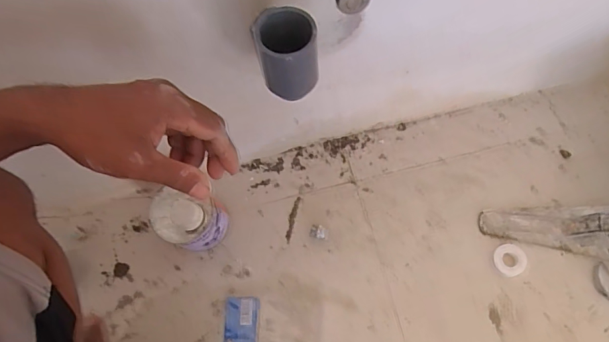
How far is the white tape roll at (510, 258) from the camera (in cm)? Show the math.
Endpoints: (509, 243), (509, 278)
Actual span ≈ 5.8 cm
Apparent span = 278 - 243 = 35 px
Focal length ≈ 420 px
Depth = focal length · actual span / apparent span = 420 · 5.8 / 35 = 69.6 cm
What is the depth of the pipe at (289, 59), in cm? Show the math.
Endpoints: (285, 6), (285, 100)
Actual span ≈ 9.4 cm
Apparent span = 100 - 6 = 94 px
Depth = focal length · actual span / apparent span = 420 · 9.4 / 94 = 42.0 cm
